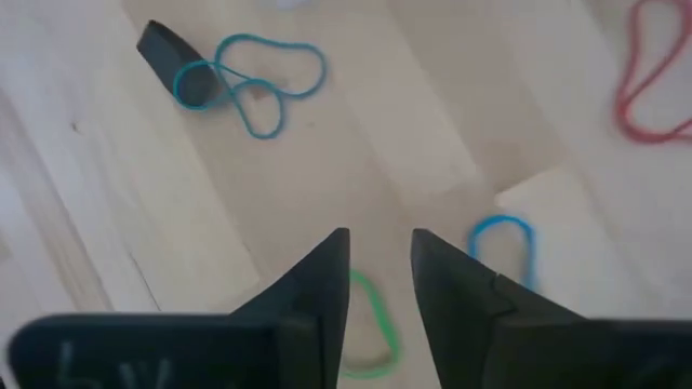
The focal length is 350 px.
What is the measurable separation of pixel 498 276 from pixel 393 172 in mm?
130

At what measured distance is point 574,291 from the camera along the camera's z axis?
19.0 cm

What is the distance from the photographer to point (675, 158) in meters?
0.187

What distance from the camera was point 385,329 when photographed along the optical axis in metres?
0.199

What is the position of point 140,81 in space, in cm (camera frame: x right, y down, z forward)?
(-12.6, -7.0, 21.4)

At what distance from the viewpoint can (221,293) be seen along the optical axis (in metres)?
0.208

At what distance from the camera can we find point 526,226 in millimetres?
193

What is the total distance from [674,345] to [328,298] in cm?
4.8

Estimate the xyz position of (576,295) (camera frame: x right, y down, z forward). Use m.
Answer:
(0.127, 0.055, 0.190)

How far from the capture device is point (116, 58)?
0.216 meters

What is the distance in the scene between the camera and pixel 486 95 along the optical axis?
0.196 metres

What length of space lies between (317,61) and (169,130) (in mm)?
99

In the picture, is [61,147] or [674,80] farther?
[61,147]

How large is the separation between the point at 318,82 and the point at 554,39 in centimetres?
13.3

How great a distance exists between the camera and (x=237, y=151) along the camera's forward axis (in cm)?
20.8

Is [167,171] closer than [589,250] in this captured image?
No

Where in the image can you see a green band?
[371,324]
